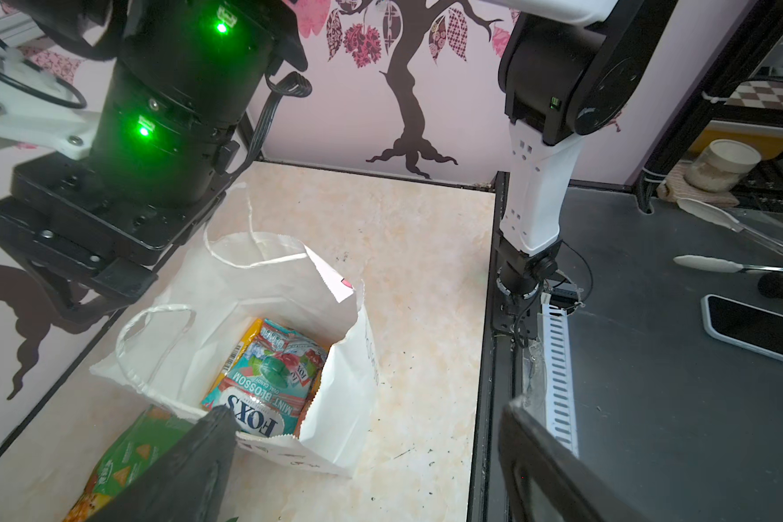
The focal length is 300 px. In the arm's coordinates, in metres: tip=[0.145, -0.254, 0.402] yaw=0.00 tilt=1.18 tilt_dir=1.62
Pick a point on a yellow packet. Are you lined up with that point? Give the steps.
Yellow packet: pixel (253, 330)
Where the gripper would land, going straight down: (401, 503)
Error right in the picture ≈ -0.208 m
Error up in the picture ≈ 0.198 m
Picture right, in the arm's axes = (cos(yaw), sin(yaw)) = (cos(0.00), sin(0.00)) = (1.000, 0.000)
Picture up, in the arm's axes = (-sin(yaw), cos(yaw)) = (0.000, 1.000)
Move = error right × picture right + error up × picture up = -0.208 × (1.000, 0.000) + 0.198 × (0.000, 1.000) = (-0.208, 0.198) m
Target = tip + move = (0.145, -0.254) + (-0.208, 0.198) = (-0.063, -0.056) m
Length of the move = √((-0.208)² + 0.198²) = 0.287 m
Lined up (within 0.02 m)? 0.287 ≥ 0.02, so no
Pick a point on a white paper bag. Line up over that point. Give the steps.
White paper bag: pixel (253, 275)
Where the gripper would land, going straight down: (401, 503)
Error right in the picture ≈ -0.167 m
Error up in the picture ≈ 0.215 m
Picture right, in the arm's axes = (cos(yaw), sin(yaw)) = (cos(0.00), sin(0.00)) = (1.000, 0.000)
Picture up, in the arm's axes = (-sin(yaw), cos(yaw)) = (0.000, 1.000)
Move = error right × picture right + error up × picture up = -0.167 × (1.000, 0.000) + 0.215 × (0.000, 1.000) = (-0.167, 0.215) m
Target = tip + move = (0.145, -0.254) + (-0.167, 0.215) = (-0.022, -0.039) m
Length of the move = √((-0.167)² + 0.215²) = 0.272 m
Lined up before moving (within 0.02 m)? 0.272 ≥ 0.02, so no
